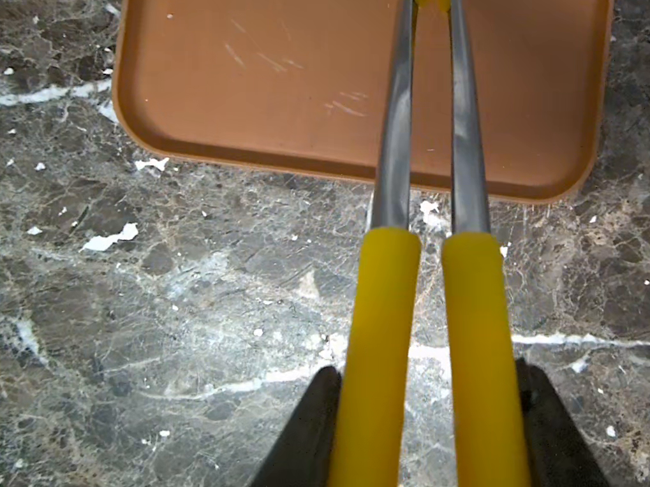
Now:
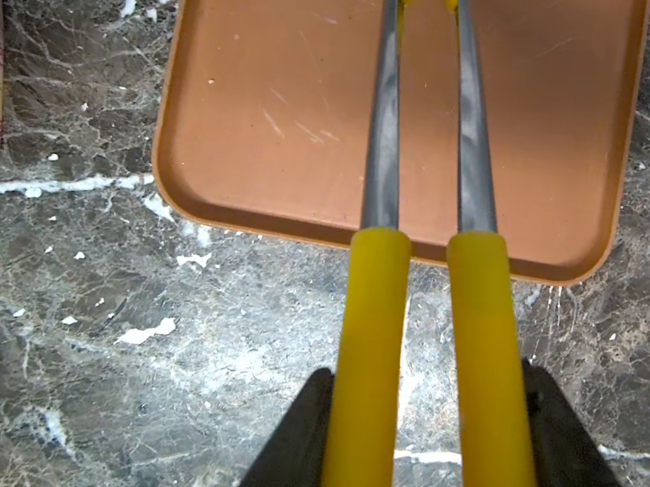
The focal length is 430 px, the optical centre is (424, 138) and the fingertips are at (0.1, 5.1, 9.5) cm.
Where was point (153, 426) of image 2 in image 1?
[122, 332]
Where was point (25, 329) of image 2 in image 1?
out of view
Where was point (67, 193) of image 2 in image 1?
[24, 105]
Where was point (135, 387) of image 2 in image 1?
[102, 294]
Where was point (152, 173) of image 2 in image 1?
[107, 85]
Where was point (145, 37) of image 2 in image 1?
out of view
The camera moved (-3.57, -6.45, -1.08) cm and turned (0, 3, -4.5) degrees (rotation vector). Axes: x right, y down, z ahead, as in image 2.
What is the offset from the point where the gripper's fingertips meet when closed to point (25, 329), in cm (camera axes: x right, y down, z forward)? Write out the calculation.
Match in image 1: out of view, so can't triangulate
Estimated depth ≈ 23.7 cm
Right of the camera ≈ -22.1 cm
Down from the camera ≈ 9.8 cm
From the fingertips = (right, down, depth) - fingertips = (-22.1, 9.8, 23.7) - (0.1, 5.1, 9.5) = (-22.2, 4.7, 14.2) cm
Is that point where the fingertips would close? no
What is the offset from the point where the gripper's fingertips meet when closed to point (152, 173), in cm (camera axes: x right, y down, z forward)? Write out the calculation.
Match in image 1: (107, 85)
Lens distortion: small
With the camera's turn undone = (107, 85) rotated by (0, -3, 4.5) degrees = (76, 56)
Disparity in y = 56 - 173 = -117 px
Pixels from centre = 56 - 138 = -82 px
Depth = (focal length · move down - pixels from centre · move ahead) / disparity = (430 · (-6.45) - (-82) · (-1.08)) / (-117) = (-2773.5 - 88.56) / (-117) = -2862.06 / (-117) = 24.5 cm
Right of the camera ≈ -15.5 cm
Down from the camera ≈ 1.8 cm
From the fingertips = (right, down, depth) - fingertips = (-15.5, 1.8, 24.5) - (0.1, 5.1, 9.5) = (-15.6, -3.3, 15.0) cm
Is that point where the fingertips would close? no
